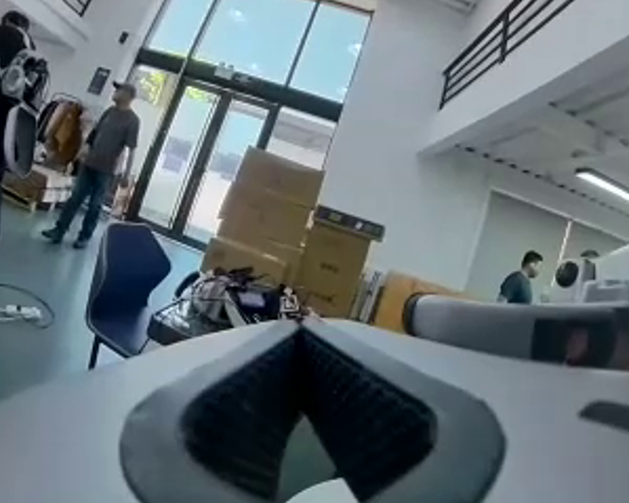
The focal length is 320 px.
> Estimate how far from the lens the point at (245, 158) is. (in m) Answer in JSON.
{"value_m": 2.64}
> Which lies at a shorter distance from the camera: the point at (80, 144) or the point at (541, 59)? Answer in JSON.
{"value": "point at (541, 59)"}
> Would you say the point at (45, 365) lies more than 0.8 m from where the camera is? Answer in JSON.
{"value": true}
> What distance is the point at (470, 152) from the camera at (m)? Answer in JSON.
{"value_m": 3.85}
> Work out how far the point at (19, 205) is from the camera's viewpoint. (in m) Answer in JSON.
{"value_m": 2.68}
